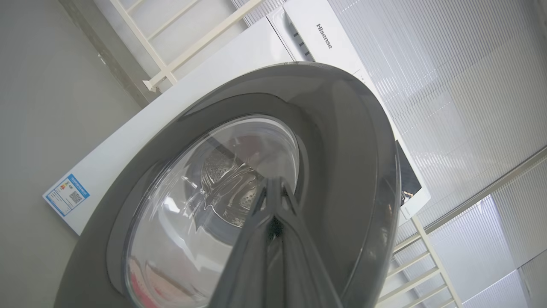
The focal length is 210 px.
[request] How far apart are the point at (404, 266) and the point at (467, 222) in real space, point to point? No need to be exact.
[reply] 56 centimeters
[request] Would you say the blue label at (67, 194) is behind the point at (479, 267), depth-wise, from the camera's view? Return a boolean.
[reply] False
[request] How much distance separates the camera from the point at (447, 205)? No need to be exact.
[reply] 145 centimeters
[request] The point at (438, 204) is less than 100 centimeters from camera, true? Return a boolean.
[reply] False
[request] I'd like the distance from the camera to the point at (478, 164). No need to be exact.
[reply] 140 centimeters
